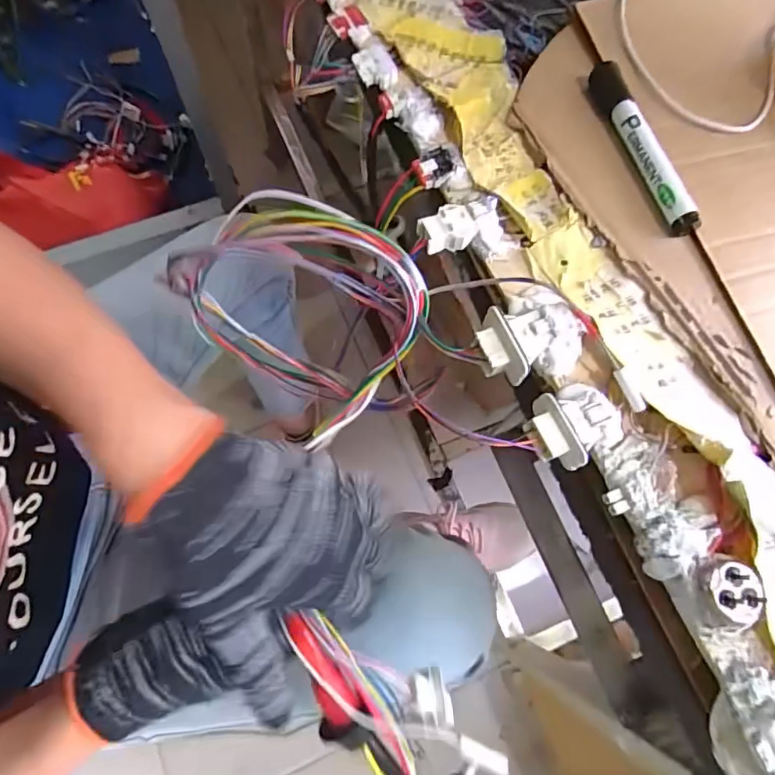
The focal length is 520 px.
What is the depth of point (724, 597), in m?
0.241
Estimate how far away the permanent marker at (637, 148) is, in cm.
33.5
